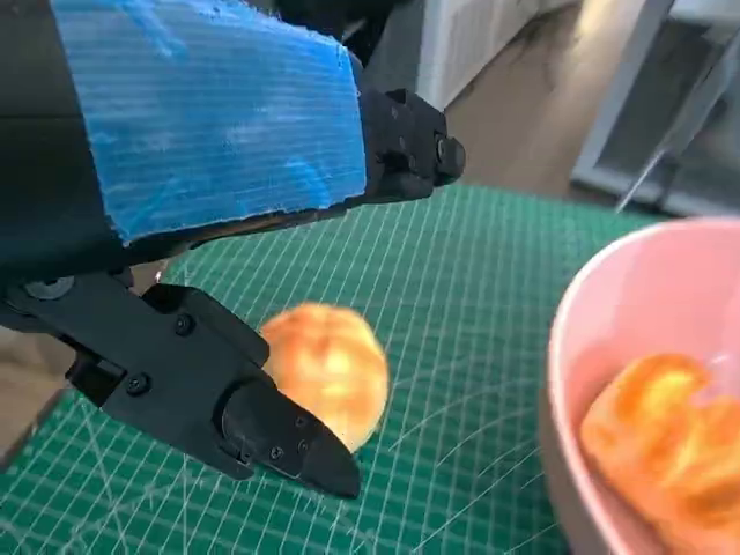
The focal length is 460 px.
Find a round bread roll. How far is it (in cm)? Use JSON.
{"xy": [327, 363], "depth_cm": 20.4}
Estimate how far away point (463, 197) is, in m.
0.371
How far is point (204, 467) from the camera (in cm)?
21.9
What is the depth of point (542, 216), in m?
0.356
